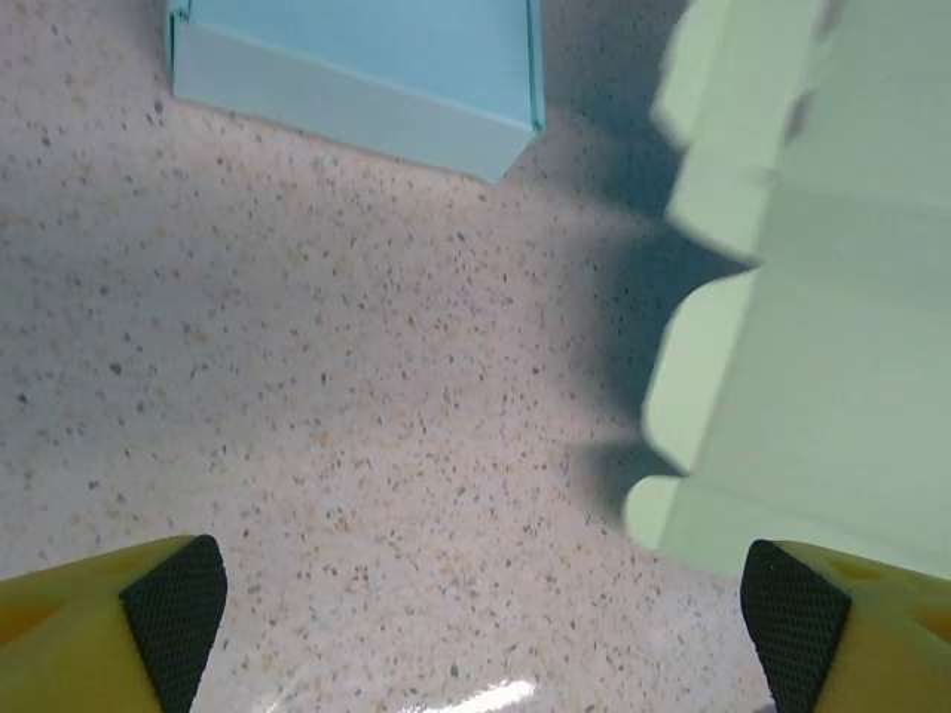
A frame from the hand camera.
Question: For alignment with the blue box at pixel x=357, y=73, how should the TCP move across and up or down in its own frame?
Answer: left 5.0 cm, up 6.9 cm

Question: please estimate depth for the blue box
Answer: 22.2 cm

